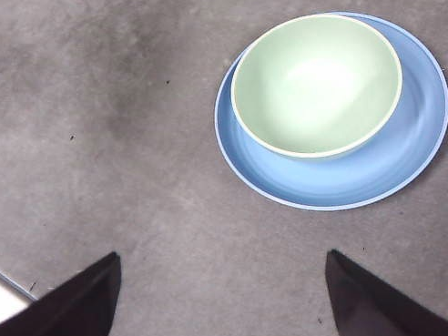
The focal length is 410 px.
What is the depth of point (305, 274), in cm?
33.7
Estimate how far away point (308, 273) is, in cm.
33.7
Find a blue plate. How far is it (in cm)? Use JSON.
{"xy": [365, 176], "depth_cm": 35.7}
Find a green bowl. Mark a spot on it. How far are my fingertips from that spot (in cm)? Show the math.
Where the fingertips would meet: pixel (225, 264), depth ≈ 12.3 cm
Green bowl: pixel (317, 83), depth ≈ 40.2 cm
Ahead = object depth - fingertip depth = 40.2 - 12.3 = 27.9 cm
Right of the fingertips ≈ 9.2 cm
Down from the fingertips ≈ -11.1 cm
Distance = sqrt(ahead^2 + right^2 + down^2) = sqrt(27.9^2 + 9.2^2 + (-11.1)^2) = 31.4 cm
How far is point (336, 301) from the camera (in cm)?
11.1
